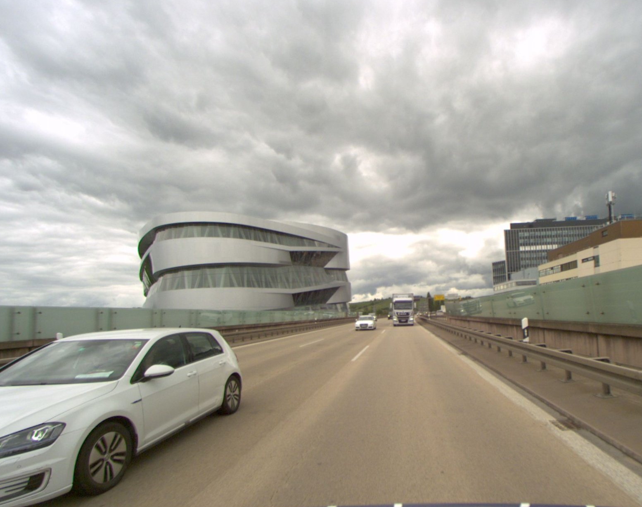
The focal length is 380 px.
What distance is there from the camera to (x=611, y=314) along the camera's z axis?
20.2 ft

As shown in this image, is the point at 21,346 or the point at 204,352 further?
the point at 21,346

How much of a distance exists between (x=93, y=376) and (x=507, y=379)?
7507 millimetres

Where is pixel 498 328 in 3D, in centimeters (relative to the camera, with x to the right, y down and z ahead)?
(769, 319, 1486)

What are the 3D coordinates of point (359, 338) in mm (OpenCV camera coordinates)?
(2727, 5707, 24906)

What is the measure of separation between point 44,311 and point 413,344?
1418 centimetres

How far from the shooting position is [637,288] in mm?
5516

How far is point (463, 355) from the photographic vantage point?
1273 centimetres

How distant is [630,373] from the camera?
554 cm

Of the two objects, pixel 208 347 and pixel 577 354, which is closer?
pixel 208 347

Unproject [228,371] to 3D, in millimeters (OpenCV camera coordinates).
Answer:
(-1401, 1900, 6182)

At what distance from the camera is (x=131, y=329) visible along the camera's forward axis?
17003mm

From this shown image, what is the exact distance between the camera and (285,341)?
80.7 ft

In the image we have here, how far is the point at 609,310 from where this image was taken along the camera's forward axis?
20.8ft

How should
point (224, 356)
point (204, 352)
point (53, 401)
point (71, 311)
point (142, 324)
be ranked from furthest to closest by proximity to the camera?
1. point (142, 324)
2. point (71, 311)
3. point (224, 356)
4. point (204, 352)
5. point (53, 401)

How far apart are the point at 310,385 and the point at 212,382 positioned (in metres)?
3.66

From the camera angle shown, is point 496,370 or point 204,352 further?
point 496,370

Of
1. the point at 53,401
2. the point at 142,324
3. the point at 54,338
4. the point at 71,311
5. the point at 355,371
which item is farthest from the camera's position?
the point at 142,324

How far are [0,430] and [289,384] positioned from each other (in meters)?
6.22

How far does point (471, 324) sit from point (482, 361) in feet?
37.5

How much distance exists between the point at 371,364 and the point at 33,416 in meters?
9.40

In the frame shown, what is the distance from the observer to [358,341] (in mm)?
22137

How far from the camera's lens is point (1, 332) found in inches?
485
